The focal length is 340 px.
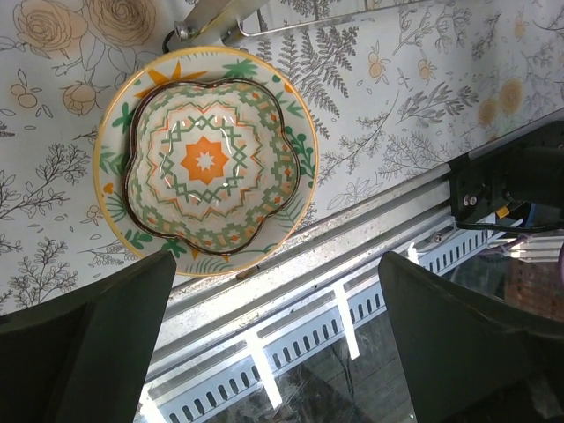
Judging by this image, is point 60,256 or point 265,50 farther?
point 265,50

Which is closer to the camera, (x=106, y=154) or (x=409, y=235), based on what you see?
(x=106, y=154)

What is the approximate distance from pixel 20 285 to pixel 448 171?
1.255 feet

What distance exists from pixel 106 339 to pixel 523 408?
0.099m

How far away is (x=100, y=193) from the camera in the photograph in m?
0.160

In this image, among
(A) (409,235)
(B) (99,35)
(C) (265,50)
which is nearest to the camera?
(B) (99,35)

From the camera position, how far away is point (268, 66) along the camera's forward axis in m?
0.181

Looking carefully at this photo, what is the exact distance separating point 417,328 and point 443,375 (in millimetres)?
19

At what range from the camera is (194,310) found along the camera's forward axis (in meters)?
0.271

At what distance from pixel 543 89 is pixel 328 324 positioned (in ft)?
1.226

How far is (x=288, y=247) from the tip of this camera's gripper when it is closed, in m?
0.147

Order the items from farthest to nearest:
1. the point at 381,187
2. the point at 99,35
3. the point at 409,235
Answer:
the point at 409,235
the point at 381,187
the point at 99,35

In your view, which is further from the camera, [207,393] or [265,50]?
[207,393]

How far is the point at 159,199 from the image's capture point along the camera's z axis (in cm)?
20.3

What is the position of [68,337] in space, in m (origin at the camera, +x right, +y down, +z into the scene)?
(-0.049, 0.027, 0.077)

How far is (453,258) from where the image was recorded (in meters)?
0.400

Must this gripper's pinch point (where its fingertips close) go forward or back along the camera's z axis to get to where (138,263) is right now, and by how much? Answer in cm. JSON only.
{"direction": "back", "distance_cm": 2.4}

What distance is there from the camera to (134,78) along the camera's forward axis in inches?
6.02

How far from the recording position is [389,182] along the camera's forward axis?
329 millimetres

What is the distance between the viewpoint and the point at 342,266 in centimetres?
32.8

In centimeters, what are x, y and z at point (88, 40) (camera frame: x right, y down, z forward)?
(-11.4, -10.3, 19.8)

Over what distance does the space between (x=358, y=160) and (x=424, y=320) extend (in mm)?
218

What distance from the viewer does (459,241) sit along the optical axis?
1.303 ft

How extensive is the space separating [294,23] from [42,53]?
164mm

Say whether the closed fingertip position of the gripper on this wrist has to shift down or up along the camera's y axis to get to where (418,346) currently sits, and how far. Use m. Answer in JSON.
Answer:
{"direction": "down", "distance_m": 0.024}

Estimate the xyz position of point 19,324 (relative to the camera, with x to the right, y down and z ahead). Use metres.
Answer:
(-0.055, 0.023, 0.071)

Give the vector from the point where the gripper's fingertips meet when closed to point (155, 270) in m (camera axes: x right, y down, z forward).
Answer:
(-0.045, 0.002, -0.020)
